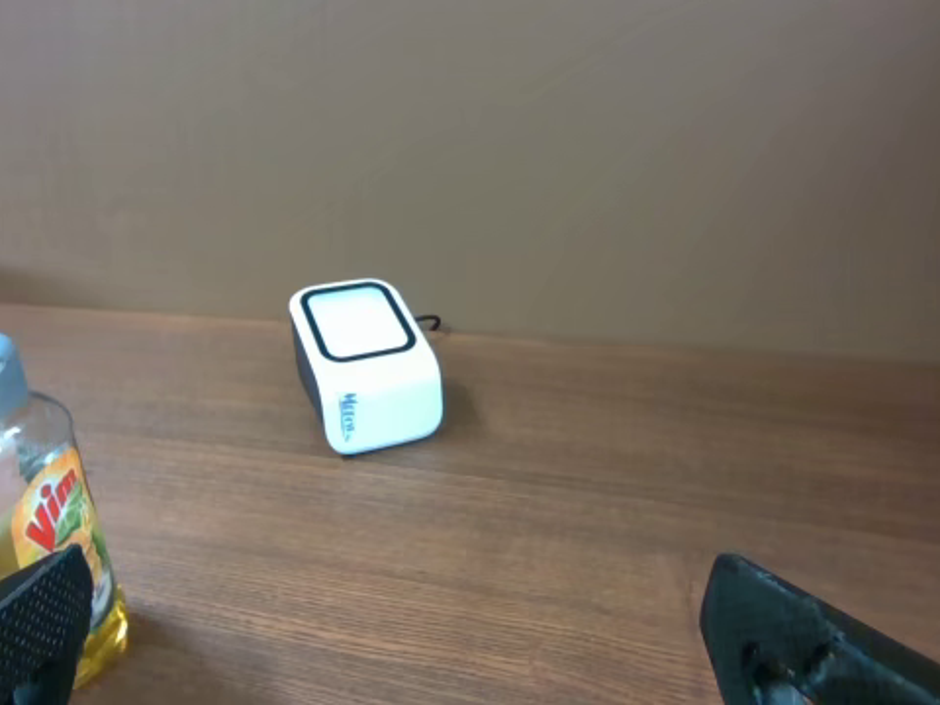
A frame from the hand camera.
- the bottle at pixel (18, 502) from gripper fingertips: 213 millimetres
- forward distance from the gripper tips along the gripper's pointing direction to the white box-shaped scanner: 330 millimetres
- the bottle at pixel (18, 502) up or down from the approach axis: down
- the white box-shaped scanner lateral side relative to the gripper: left
